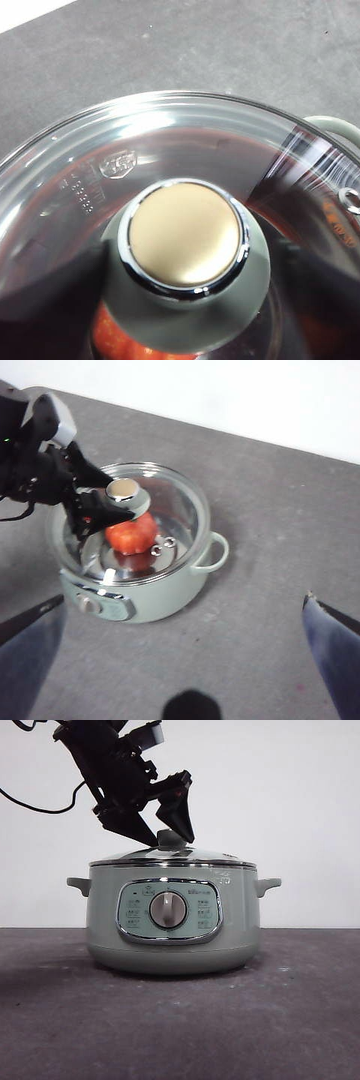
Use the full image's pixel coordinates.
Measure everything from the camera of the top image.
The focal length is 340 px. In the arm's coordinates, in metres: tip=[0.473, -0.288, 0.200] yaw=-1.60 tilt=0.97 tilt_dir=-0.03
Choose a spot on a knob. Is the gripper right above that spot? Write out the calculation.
Knob: pixel (183, 235)
Spot straight below the gripper: (194, 249)
Offset right in the image ≈ -0.004 m
Offset up in the image ≈ 0.001 m
Image right, in the arm's axes = (cos(yaw), sin(yaw)) = (cos(-1.60), sin(-1.60)) = (-0.029, -1.000)
Image up, in the arm's axes = (-sin(yaw), cos(yaw)) = (1.000, -0.029)
Move = offset right * image right + offset up * image up = -0.004 * (-0.029, -1.000) + 0.001 * (1.000, -0.029) = (0.001, 0.004) m
New position = tip + move = (0.473, -0.288) + (0.001, 0.004) = (0.474, -0.284) m
Length of the move = sqrt(0.001^2 + 0.004^2) = 0.004 m
Lined up (within 0.02 m)? 0.004 < 0.02, so yes
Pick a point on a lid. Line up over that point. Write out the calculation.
Lid: pixel (175, 143)
Spot straight below the gripper: (194, 249)
Offset right in the image ≈ -0.013 m
Offset up in the image ≈ 0.095 m
Image right, in the arm's axes = (cos(yaw), sin(yaw)) = (cos(-1.60), sin(-1.60)) = (-0.029, -1.000)
Image up, in the arm's axes = (-sin(yaw), cos(yaw)) = (1.000, -0.029)
Move = offset right * image right + offset up * image up = -0.013 * (-0.029, -1.000) + 0.095 * (1.000, -0.029) = (0.095, 0.010) m
New position = tip + move = (0.473, -0.288) + (0.095, 0.010) = (0.568, -0.278) m
Length of the move = sqrt(0.095^2 + 0.010^2) = 0.096 m
Lined up before moving (within 0.02 m)? 0.096 >= 0.02, so no
